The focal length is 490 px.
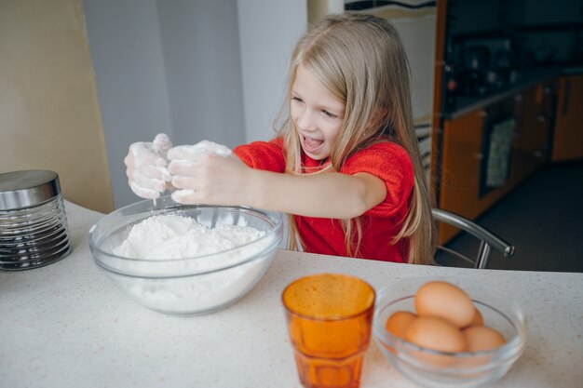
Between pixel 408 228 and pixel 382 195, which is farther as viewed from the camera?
pixel 408 228

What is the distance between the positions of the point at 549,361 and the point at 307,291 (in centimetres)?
34

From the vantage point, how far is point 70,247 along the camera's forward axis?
3.63ft

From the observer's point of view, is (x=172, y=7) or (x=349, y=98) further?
(x=172, y=7)

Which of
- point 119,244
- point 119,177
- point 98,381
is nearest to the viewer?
point 98,381

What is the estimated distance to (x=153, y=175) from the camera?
0.86 metres

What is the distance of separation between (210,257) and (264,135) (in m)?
1.70

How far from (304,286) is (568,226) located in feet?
10.9

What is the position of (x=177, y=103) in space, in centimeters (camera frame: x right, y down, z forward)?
(-53, -42, 226)

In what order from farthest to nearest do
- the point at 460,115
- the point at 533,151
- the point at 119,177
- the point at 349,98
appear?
the point at 533,151 → the point at 460,115 → the point at 119,177 → the point at 349,98

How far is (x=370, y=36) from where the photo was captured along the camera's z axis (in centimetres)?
114

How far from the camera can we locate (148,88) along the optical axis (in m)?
2.12

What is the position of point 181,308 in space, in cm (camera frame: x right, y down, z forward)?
(-18, 18, 78)

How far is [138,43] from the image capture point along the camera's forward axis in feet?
6.72

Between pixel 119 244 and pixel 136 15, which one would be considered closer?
pixel 119 244

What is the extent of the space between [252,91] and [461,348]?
199 cm

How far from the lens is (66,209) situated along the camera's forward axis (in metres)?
1.39

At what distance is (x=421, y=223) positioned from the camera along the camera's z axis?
128 cm

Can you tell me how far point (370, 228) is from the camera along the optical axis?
1.28 m

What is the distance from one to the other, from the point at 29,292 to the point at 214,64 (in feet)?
5.34

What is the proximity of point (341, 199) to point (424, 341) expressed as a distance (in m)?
0.40

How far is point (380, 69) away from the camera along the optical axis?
3.76 feet

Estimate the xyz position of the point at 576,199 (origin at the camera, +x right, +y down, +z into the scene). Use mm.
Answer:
(2238, 44, 3838)
